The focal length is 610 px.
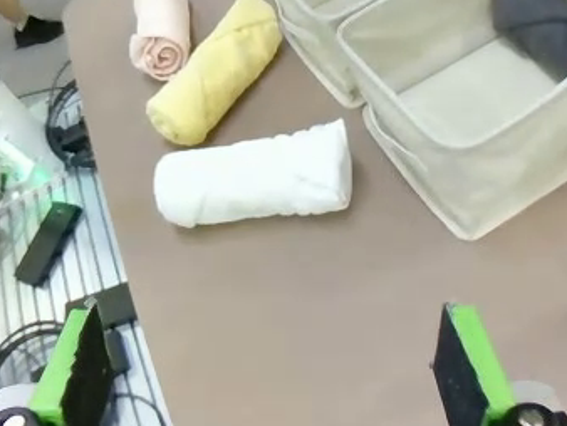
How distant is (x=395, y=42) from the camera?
2.115 ft

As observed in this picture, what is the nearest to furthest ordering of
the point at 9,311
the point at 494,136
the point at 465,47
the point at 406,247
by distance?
the point at 494,136, the point at 406,247, the point at 465,47, the point at 9,311

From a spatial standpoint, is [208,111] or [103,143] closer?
[208,111]

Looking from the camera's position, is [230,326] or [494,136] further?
[230,326]

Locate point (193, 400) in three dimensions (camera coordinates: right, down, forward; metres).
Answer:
(-0.088, 0.188, 0.584)

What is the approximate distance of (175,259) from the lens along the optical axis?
0.682 m

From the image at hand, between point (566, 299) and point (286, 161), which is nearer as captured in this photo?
point (566, 299)

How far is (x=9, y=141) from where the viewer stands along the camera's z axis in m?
0.995

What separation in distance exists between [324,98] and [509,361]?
0.393m

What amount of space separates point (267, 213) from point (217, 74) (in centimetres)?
20.3

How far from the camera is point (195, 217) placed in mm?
650

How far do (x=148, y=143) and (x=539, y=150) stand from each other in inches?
19.79

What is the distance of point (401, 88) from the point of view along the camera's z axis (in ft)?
2.280

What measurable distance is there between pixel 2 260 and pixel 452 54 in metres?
0.787

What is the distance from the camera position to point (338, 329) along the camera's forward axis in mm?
581

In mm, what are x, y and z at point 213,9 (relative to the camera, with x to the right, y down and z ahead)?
(-110, -323, 925)

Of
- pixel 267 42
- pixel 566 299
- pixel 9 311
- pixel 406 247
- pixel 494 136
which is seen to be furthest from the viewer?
pixel 9 311

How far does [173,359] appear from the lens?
61.5 centimetres

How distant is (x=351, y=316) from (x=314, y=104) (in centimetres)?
28.6

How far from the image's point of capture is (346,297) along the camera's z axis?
23.46 inches

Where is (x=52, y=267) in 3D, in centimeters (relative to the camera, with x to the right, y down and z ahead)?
(-36.9, 9.3, 93.0)

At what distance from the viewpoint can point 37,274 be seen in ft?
2.992

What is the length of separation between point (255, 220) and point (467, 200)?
0.246m
